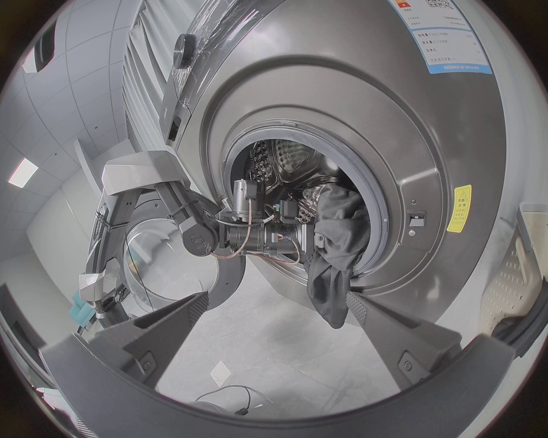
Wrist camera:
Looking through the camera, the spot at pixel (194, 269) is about 402 millimeters away.
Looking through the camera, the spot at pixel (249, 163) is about 309 millimeters away.
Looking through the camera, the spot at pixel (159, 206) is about 324 millimeters away.
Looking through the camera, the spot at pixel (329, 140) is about 140 millimeters away.
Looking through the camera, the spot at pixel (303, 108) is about 133 millimeters away.
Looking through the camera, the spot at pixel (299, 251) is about 252 millimeters away.
